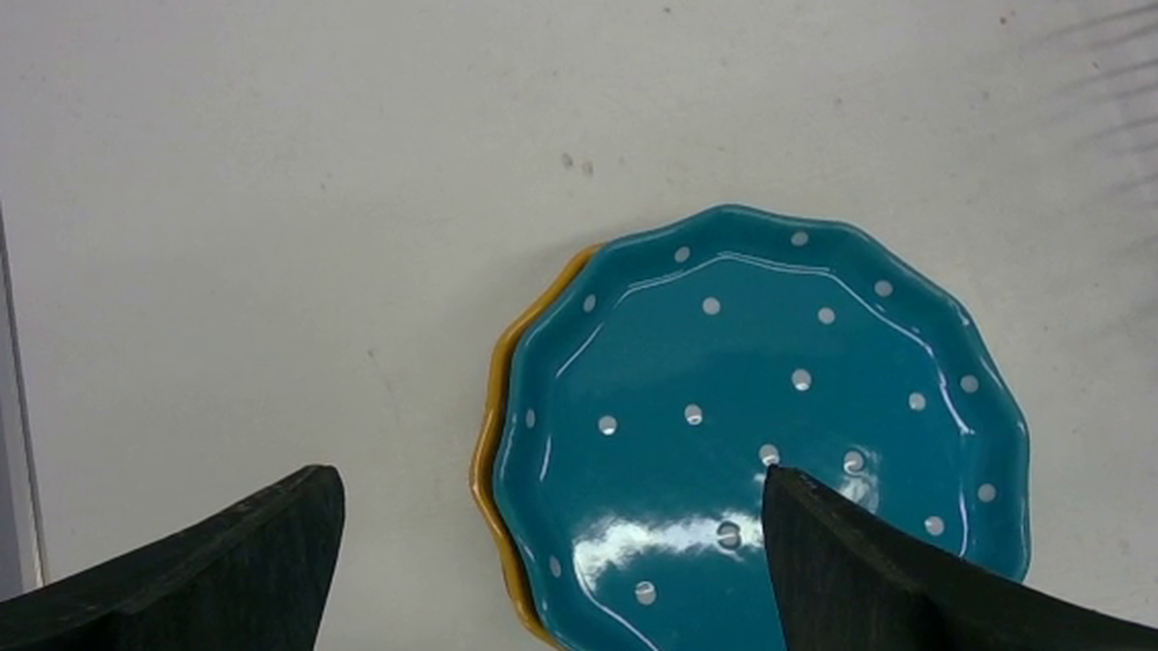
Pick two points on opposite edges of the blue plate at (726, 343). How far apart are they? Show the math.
Physical size ≈ 19.2 cm
Edge pixels: (543, 618), (956, 302)
Size in the image = √((956 - 543)² + (618 - 302)²) = 520 px
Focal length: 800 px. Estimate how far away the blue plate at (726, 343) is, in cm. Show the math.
Distance = focal length · physical size / size in the image = 800 · 19.2 / 520 = 29.5 cm
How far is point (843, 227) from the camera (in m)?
0.305
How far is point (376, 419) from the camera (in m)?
0.386
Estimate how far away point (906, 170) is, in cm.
39.3
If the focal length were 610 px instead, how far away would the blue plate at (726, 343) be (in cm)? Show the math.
Distance = focal length · physical size / size in the image = 610 · 19.2 / 520 = 22.5 cm
